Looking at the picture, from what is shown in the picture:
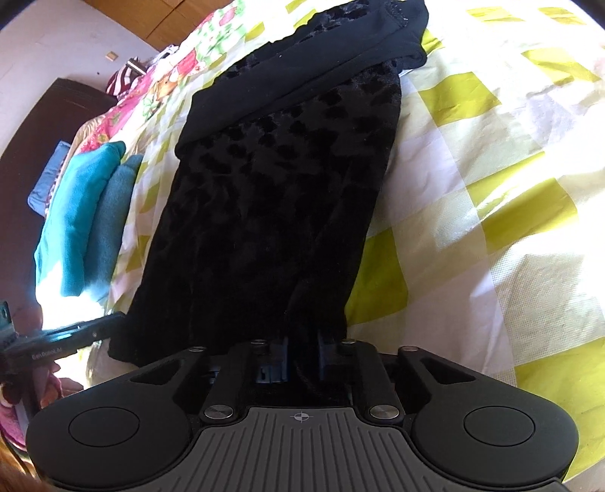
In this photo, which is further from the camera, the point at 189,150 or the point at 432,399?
the point at 189,150

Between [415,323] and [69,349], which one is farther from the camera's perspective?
[69,349]

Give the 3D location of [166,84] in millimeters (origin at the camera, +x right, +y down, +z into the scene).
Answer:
(-392, -506, 625)

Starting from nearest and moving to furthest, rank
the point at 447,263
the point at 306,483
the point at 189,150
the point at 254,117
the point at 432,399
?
the point at 306,483, the point at 432,399, the point at 447,263, the point at 254,117, the point at 189,150

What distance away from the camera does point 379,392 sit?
6.4 cm

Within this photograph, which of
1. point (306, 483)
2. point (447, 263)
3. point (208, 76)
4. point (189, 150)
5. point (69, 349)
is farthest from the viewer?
point (208, 76)

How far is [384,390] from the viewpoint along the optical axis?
6.4 cm

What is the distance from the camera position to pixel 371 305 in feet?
0.522

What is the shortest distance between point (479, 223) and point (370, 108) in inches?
5.35

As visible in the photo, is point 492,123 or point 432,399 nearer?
point 432,399

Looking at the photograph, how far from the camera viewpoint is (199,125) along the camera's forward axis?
36.7cm

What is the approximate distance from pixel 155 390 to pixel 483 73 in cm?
28.1

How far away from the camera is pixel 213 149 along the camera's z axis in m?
0.344

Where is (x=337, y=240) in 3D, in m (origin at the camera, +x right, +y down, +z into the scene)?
(0.019, -0.011, 0.153)

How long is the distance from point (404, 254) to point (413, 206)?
3.1cm

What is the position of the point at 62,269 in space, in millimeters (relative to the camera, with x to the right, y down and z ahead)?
(-397, 14, 339)

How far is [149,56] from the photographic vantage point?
64.72 inches

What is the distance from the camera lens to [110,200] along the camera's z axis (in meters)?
0.446

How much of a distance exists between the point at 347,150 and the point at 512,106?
13.1 cm

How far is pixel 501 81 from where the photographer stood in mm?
144

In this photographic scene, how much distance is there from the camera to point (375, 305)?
0.520 feet

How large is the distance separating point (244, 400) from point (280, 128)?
272 millimetres

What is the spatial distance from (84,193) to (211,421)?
1.758 feet
